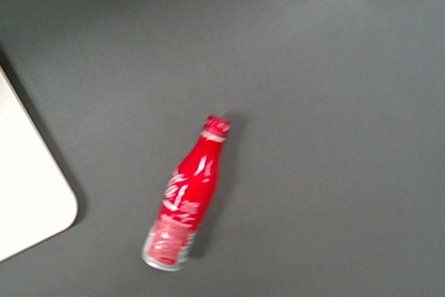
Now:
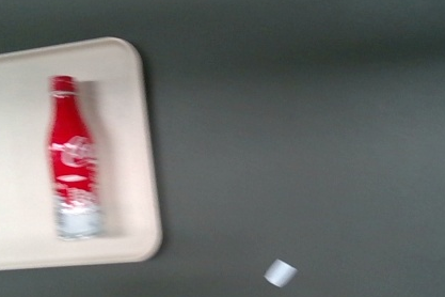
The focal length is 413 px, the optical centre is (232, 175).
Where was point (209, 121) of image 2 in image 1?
[75, 76]
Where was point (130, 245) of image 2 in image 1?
[54, 217]
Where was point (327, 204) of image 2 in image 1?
[210, 111]
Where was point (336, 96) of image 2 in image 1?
[179, 7]
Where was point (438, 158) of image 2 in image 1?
[292, 29]
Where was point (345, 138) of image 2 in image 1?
[202, 43]
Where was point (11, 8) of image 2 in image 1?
out of view
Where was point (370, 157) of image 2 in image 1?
[232, 52]
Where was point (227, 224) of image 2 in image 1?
[131, 164]
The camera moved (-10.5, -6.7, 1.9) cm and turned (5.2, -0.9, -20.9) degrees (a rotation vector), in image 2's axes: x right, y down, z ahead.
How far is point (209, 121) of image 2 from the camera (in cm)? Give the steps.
In image 1: (75, 76)
Lens distortion: small
Without the rotation = (75, 76) rotated by (-5.2, 0.9, 20.9) degrees = (123, 68)
Disparity in x = 123 - 209 = -86 px
Pixels from centre = 123 - 232 = -109 px
Depth = (focal length * move right - pixels from centre * move ahead) / disparity = (413 * (-10.5) - (-109) * 1.9) / (-86) = (-4336.5 - (-207.1)) / (-86) = -4129.4 / (-86) = 48.0 cm
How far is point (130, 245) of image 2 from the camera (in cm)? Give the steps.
In image 1: (54, 217)
Lens distortion: small
Without the rotation = (54, 217) rotated by (-5.2, 0.9, 20.9) degrees = (50, 189)
Disparity in x = 50 - 130 = -80 px
Pixels from centre = 50 - 232 = -182 px
Depth = (focal length * move right - pixels from centre * move ahead) / disparity = (413 * (-10.5) - (-182) * 1.9) / (-80) = (-4336.5 - (-345.8)) / (-80) = -3990.7 / (-80) = 49.9 cm
